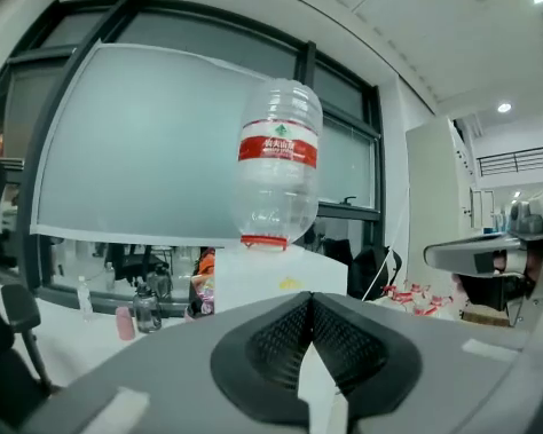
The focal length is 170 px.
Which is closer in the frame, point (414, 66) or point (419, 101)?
point (414, 66)

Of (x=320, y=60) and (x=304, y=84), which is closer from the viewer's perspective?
(x=304, y=84)

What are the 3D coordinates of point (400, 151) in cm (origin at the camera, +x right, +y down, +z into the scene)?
(111.6, -58.9, 119.6)

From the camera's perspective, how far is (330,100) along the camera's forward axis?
1.336 metres

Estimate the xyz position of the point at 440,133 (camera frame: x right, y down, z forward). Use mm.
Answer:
(1262, -658, 847)

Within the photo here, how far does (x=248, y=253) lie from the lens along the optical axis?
341mm

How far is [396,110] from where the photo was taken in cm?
121.1

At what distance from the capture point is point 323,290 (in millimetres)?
349

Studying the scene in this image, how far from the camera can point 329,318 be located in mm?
81

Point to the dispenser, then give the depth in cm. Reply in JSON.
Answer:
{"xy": [267, 273], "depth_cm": 31.4}

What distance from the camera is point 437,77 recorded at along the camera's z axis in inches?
43.94

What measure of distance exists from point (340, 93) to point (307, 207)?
1.666 metres

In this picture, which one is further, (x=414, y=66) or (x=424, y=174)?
(x=414, y=66)

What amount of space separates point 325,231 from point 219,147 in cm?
96.6

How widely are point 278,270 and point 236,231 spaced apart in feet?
2.423

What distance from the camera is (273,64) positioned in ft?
3.772

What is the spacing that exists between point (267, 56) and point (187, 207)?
133.3 cm

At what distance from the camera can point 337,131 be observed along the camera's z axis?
1293 millimetres
